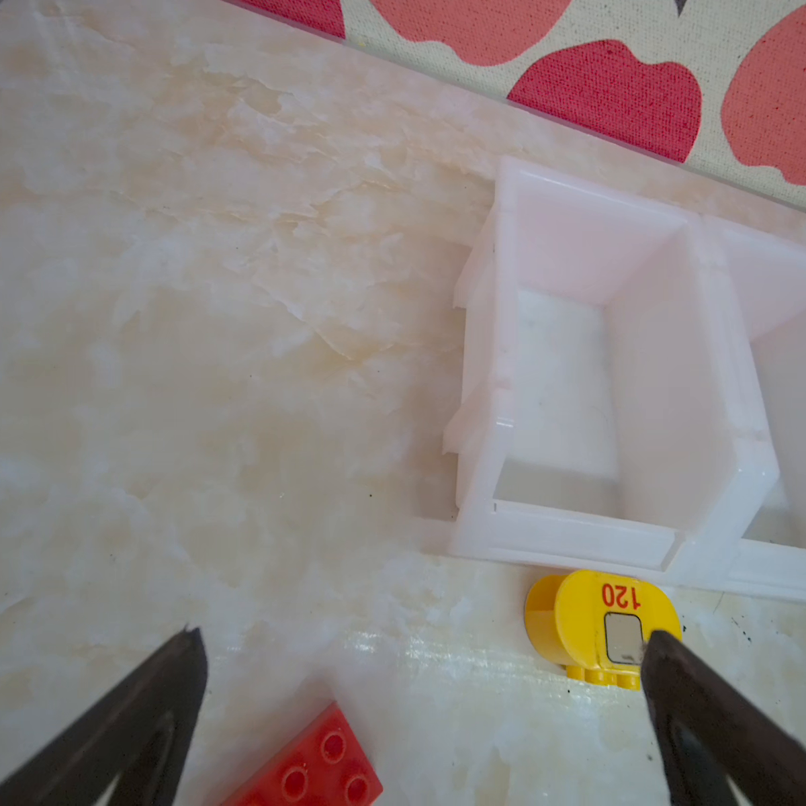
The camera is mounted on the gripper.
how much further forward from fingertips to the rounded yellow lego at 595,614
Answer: 76mm along the approach axis.
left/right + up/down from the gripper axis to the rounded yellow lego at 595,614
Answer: It's 79mm right and 85mm down in the gripper's frame.
